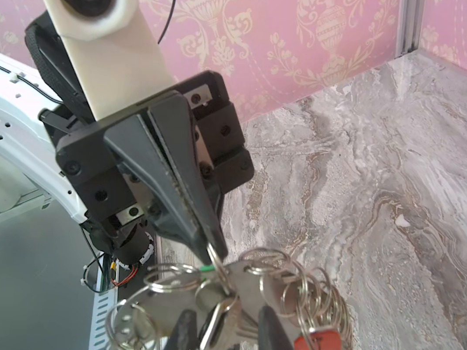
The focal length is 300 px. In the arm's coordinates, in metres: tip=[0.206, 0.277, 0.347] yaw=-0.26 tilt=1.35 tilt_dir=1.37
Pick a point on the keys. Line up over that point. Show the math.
Keys: pixel (219, 334)
Going straight down, the gripper lands at: (232, 341)
Gap right in the picture ≈ -0.005 m
Gap up in the picture ≈ 0.002 m
Picture right, in the arm's axes = (cos(yaw), sin(yaw)) = (cos(-0.26), sin(-0.26)) = (0.966, -0.257)
Picture up, in the arm's axes = (-sin(yaw), cos(yaw)) = (0.257, 0.966)
Move = gap right × picture right + gap up × picture up = -0.005 × (0.966, -0.257) + 0.002 × (0.257, 0.966) = (-0.004, 0.003) m
Goal = tip + move = (0.206, 0.277) + (-0.004, 0.003) = (0.202, 0.280) m
Distance to move = √((-0.004)² + 0.003²) = 0.005 m
Lined up before the move (within 0.02 m)? 0.005 < 0.02, so yes
